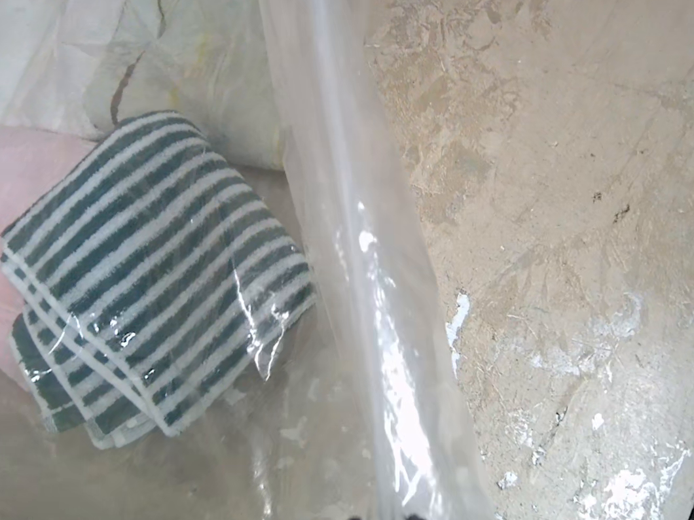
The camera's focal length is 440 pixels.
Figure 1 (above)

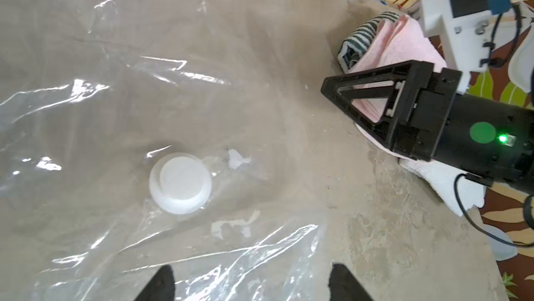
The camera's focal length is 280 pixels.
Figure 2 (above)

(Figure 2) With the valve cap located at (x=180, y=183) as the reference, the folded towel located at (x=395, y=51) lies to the right in the picture.
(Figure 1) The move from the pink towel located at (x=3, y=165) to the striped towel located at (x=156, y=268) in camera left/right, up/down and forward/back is 15.3 cm right, 8.2 cm down and 5.4 cm back.
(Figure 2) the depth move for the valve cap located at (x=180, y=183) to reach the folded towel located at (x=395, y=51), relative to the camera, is farther
